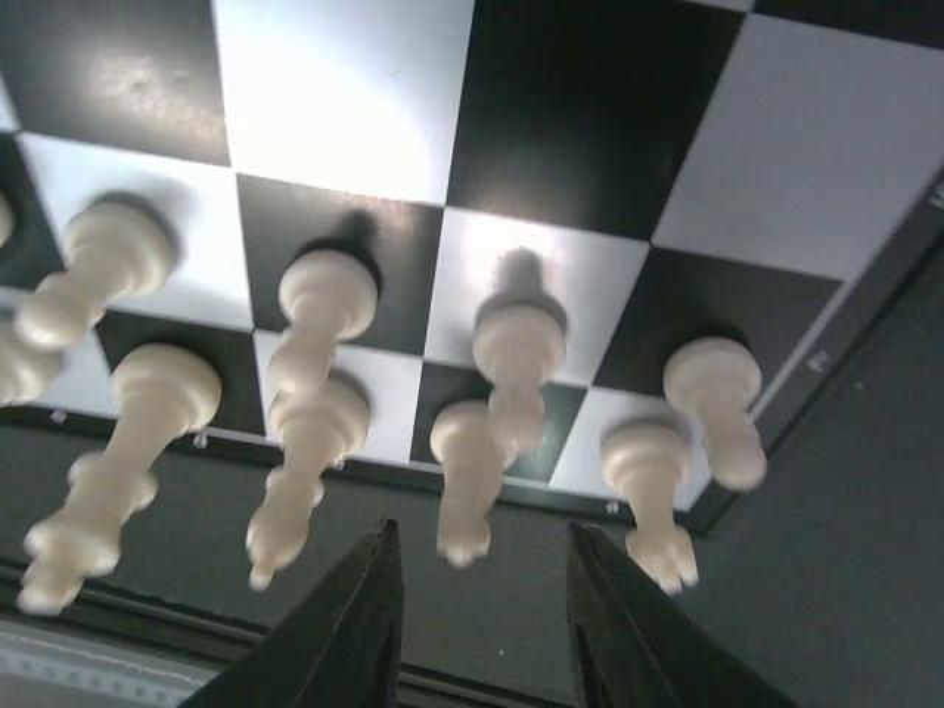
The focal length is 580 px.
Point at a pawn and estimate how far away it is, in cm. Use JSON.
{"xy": [713, 375], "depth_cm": 9.6}
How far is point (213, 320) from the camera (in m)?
0.105
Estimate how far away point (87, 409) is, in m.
0.126
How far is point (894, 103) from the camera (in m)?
0.071
